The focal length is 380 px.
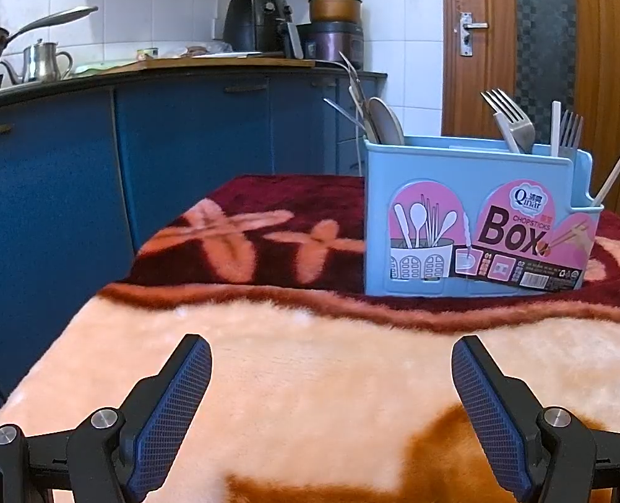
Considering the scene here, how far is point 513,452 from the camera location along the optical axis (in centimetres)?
6.3

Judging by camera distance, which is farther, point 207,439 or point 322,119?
point 322,119

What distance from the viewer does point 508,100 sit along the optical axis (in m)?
0.276

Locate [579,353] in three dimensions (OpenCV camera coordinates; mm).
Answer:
(161, 64, 183)

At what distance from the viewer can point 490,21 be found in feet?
3.703

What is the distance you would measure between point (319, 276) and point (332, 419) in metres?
0.141

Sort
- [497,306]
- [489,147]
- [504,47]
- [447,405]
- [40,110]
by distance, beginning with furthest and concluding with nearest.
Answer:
[504,47] → [40,110] → [489,147] → [497,306] → [447,405]

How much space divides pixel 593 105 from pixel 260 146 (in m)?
1.240

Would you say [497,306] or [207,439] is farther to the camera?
[497,306]

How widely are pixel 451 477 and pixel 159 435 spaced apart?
4.70 inches

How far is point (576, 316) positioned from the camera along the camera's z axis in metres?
0.218

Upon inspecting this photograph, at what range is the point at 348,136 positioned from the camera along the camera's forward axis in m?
1.393

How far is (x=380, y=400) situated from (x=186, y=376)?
0.111m

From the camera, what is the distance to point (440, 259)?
9.86 inches

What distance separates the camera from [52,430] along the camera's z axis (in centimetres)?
14.7

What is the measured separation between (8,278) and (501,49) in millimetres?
1602

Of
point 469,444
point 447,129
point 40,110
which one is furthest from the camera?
point 447,129

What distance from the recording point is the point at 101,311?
0.811ft

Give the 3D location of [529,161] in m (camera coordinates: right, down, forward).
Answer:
(0.142, -0.058, 0.214)

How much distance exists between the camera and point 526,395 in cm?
7.7

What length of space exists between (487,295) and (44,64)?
109.1 centimetres

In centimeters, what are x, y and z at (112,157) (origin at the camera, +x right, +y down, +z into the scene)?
(-36.5, -16.7, 62.0)
